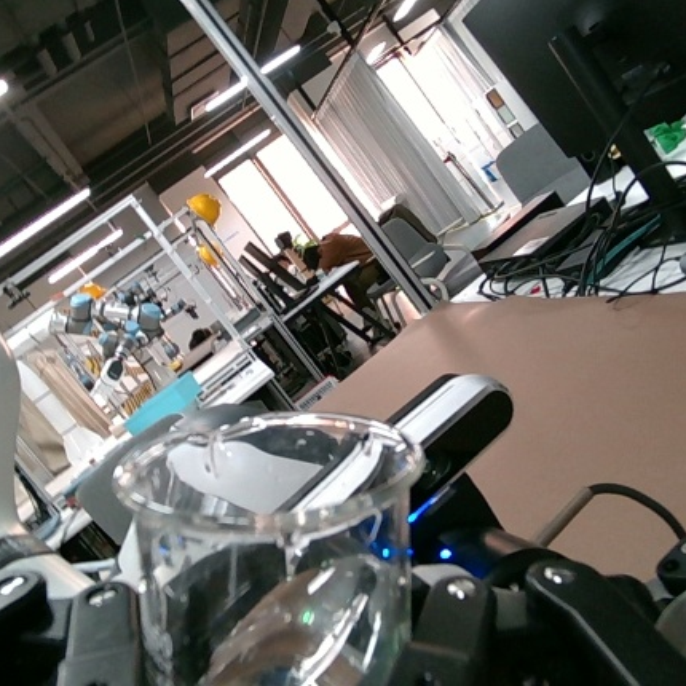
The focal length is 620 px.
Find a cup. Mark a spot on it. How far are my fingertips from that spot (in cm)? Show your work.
Where the fingertips would meet: at (301, 530), depth ~ 16.4 cm
Cup: at (272, 517), depth ~ 10.3 cm
Forward = object depth - fingertip depth = 10.3 - 16.4 = -6.1 cm
Right of the fingertips ~ -0.1 cm
Down from the fingertips ~ -2.4 cm
Straight-line distance = sqrt(forward**2 + right**2 + down**2) = sqrt((-6.1)**2 + (-0.1)**2 + (-2.4)**2) = 6.6 cm
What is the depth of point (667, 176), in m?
0.84
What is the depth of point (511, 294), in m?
1.13
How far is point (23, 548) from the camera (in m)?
0.37
